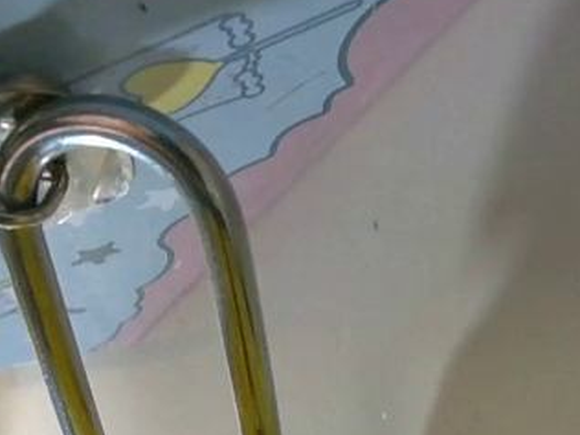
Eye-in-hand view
The distance from the camera to pixel column 476, row 432 is 8 centimetres.
Of pixel column 224, row 103 and pixel column 290, row 347, the more distant from the viewpoint is pixel column 290, row 347.
The depth of pixel column 459, row 382 is 8 centimetres.
